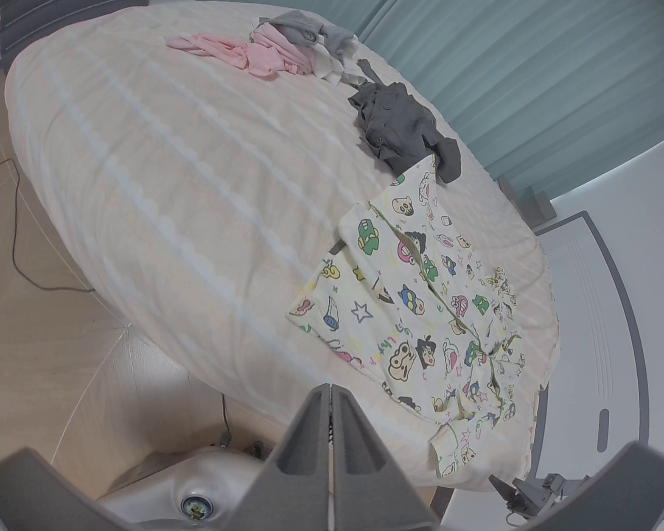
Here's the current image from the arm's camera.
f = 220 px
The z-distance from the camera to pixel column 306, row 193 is 11.3 in.
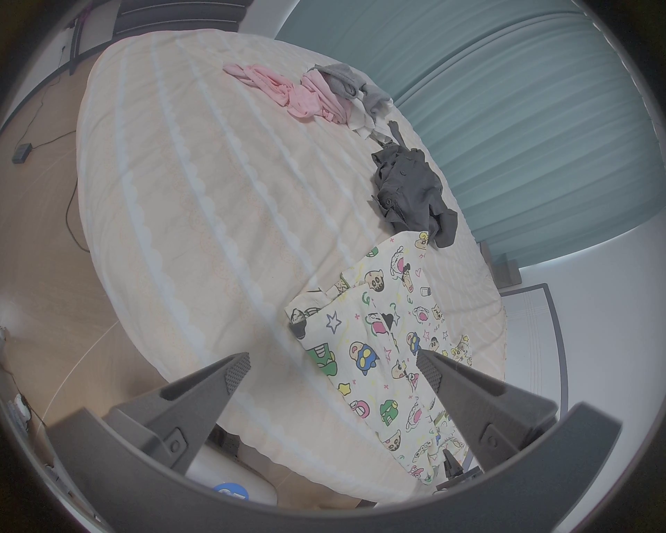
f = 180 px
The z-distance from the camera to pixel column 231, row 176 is 7.9 in.
